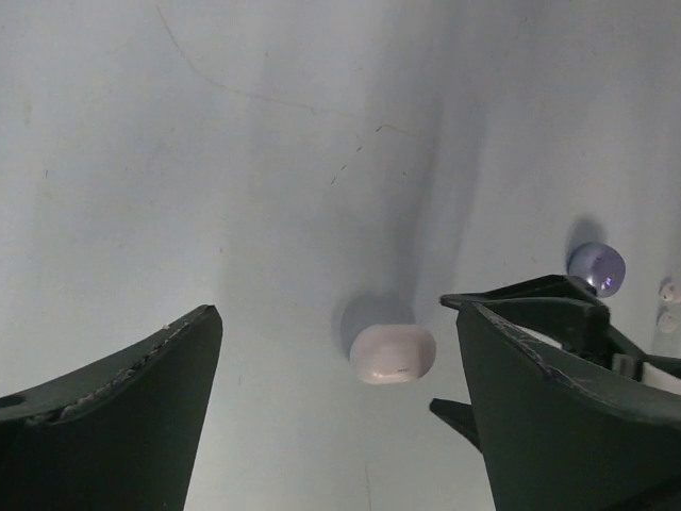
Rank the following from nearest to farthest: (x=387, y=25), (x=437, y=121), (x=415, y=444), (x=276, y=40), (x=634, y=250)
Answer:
(x=276, y=40), (x=387, y=25), (x=437, y=121), (x=415, y=444), (x=634, y=250)

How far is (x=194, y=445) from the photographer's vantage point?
0.408 feet

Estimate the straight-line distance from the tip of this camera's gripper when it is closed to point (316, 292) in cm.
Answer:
14.0

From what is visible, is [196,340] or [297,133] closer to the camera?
[196,340]

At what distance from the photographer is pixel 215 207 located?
0.812 feet

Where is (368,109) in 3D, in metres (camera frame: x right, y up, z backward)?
(0.018, 0.091, -0.285)

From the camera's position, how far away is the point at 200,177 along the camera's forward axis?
24.0 centimetres

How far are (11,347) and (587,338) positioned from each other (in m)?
0.267

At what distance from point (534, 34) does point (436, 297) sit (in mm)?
215

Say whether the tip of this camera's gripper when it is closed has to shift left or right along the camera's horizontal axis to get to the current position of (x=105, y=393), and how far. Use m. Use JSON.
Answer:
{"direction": "left", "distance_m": 0.040}

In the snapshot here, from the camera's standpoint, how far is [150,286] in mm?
237

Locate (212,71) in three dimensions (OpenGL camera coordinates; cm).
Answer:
(-6.6, 9.4, -23.5)

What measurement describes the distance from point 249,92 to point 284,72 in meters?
0.024

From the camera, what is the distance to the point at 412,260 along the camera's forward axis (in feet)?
1.062

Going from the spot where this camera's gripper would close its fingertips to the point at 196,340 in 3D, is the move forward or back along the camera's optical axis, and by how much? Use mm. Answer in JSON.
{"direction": "back", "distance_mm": 23}

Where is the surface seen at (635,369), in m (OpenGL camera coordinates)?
(0.138, -0.053, -0.211)

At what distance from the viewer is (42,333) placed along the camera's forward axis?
21.5cm

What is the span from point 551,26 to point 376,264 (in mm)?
239

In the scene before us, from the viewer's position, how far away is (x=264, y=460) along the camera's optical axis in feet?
0.949

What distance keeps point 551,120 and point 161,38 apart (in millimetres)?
303

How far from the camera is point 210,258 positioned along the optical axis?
0.250 m

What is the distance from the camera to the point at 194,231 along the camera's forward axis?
0.799 feet

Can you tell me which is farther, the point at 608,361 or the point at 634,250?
the point at 634,250

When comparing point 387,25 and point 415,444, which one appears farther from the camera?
point 415,444

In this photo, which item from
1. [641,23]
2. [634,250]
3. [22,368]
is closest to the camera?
[22,368]

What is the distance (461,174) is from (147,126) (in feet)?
0.699

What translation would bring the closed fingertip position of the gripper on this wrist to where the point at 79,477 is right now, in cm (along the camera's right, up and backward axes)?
(-4.0, -1.5, 7.8)
